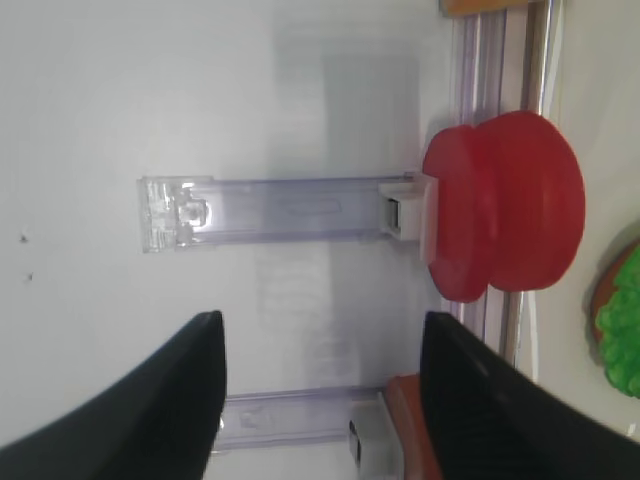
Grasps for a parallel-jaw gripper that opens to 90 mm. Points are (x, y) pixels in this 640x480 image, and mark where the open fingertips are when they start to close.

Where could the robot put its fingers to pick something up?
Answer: [[388, 237], [516, 248]]

